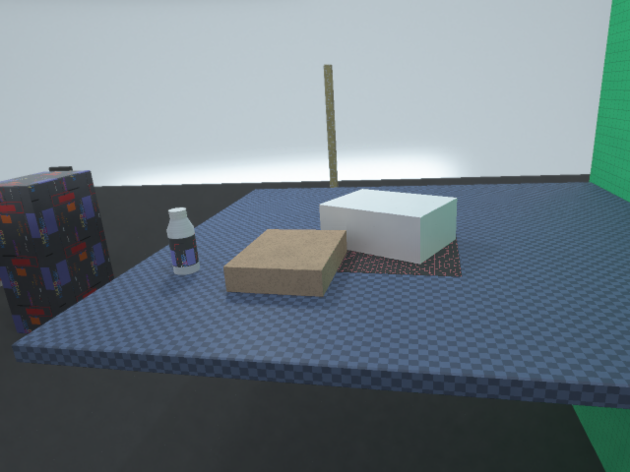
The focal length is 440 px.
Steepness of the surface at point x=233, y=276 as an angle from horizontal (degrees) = 90
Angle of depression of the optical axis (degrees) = 18
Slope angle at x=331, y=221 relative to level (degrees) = 90
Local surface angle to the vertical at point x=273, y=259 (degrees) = 90
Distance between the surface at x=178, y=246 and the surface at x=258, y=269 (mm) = 185
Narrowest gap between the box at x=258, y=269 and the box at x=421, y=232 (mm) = 9
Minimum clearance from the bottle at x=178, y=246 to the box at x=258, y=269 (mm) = 96
